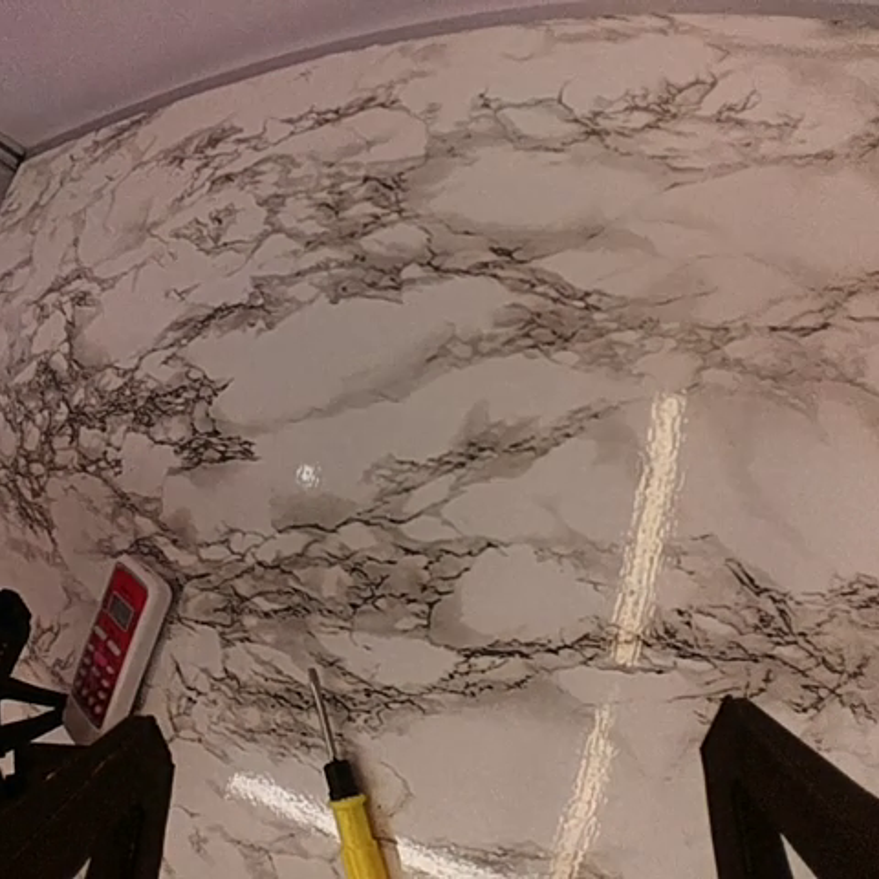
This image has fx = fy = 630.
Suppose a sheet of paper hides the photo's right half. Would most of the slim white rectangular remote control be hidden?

No.

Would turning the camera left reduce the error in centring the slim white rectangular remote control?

Yes.

